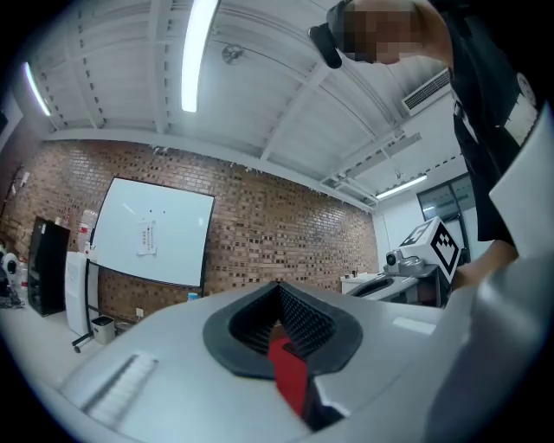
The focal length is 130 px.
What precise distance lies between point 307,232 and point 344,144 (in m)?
1.695

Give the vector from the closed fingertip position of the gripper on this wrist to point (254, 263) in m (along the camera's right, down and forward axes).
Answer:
(-0.310, 0.513, 1.520)

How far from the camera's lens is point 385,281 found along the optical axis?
147 millimetres

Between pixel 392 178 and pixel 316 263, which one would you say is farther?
pixel 392 178

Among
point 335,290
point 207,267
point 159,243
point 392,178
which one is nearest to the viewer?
point 159,243

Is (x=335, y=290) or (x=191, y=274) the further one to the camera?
(x=335, y=290)

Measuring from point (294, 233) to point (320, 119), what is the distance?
5.913 ft

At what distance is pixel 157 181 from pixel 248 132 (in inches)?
60.20

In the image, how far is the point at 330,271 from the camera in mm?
2200

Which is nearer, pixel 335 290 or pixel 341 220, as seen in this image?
pixel 335 290

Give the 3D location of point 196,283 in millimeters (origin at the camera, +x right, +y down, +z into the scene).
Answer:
(-740, 580, 1010)

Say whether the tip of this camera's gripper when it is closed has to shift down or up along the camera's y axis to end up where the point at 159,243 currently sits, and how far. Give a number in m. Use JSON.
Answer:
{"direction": "down", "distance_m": 0.163}

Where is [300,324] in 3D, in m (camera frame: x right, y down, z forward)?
(0.017, 0.077, 0.079)

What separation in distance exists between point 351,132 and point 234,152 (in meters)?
1.954

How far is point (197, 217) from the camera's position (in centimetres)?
117.8

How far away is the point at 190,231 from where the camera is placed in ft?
3.635

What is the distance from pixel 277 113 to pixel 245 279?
90.78 inches

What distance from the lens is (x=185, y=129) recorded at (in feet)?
5.477

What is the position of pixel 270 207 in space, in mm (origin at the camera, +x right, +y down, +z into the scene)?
(-106, -197, 1994)

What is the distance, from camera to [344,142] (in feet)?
6.353

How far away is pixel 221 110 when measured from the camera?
4.811ft

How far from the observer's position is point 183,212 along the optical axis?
3.673 ft

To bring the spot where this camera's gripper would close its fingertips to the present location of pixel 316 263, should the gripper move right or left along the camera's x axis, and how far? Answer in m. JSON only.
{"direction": "right", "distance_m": 0.651}

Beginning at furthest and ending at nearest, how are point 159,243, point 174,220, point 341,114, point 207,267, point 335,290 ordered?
1. point 335,290
2. point 341,114
3. point 207,267
4. point 174,220
5. point 159,243

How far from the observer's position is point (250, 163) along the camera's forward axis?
2.038 metres

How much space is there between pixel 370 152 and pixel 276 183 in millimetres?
1724

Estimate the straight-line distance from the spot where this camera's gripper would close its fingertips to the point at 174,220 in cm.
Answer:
137.7
